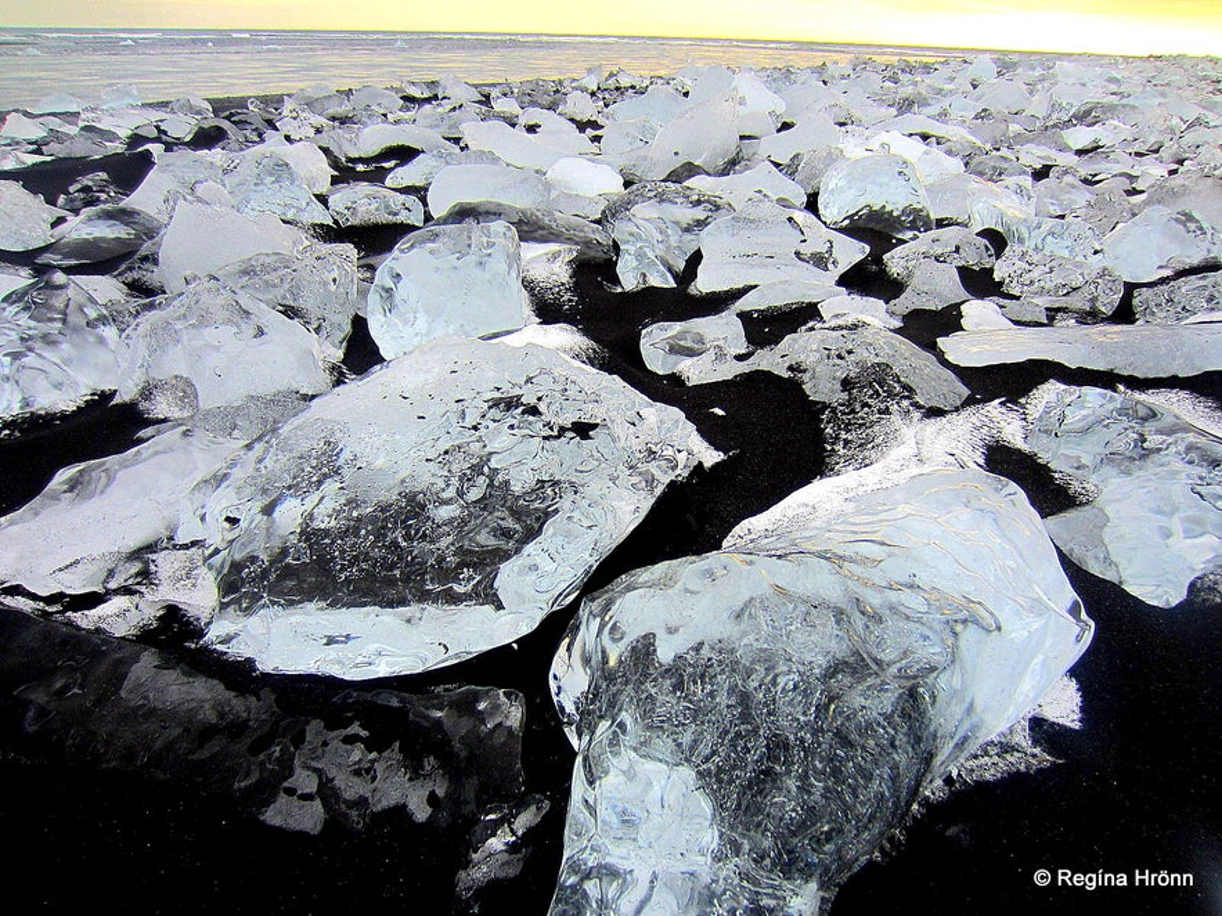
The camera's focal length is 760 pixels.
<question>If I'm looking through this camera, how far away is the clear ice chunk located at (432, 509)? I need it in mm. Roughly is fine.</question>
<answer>991 mm</answer>
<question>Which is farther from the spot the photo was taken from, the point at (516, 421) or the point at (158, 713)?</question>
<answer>the point at (516, 421)</answer>
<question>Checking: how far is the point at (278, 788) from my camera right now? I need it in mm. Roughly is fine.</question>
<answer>780 mm</answer>
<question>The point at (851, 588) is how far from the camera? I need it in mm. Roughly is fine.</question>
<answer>809 mm</answer>
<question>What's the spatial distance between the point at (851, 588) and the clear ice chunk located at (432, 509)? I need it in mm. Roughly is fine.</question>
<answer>524 mm</answer>
